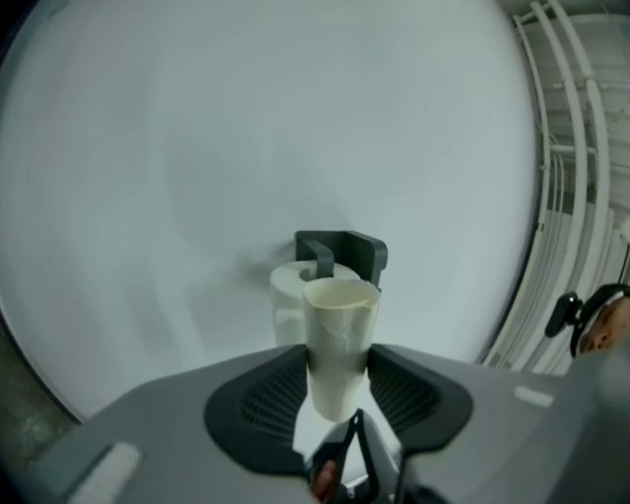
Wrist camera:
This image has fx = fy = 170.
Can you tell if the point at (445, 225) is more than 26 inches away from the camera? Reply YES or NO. NO.
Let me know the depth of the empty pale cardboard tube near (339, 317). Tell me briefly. Roughly 3.5 inches.
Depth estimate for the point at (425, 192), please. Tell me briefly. 11.5 inches, roughly.
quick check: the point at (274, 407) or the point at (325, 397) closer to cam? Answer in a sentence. The point at (274, 407) is nearer the lens.
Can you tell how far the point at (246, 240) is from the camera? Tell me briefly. Roughly 9.4 inches from the viewpoint.
